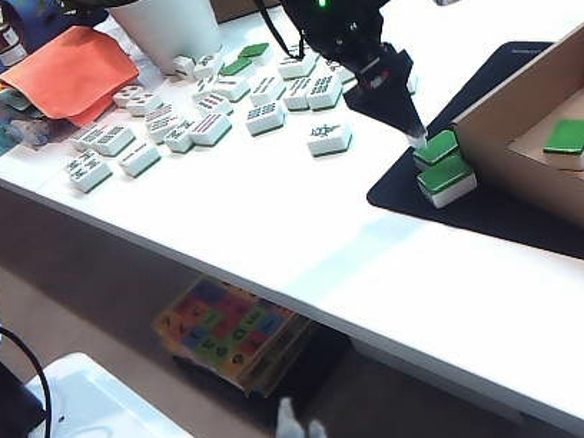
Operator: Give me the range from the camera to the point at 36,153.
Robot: 1.070 m
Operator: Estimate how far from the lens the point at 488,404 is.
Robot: 1.258 m
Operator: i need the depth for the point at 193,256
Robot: 0.684 m
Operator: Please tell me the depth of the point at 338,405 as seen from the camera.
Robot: 1.413 m
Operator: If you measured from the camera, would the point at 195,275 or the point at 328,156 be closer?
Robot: the point at 328,156
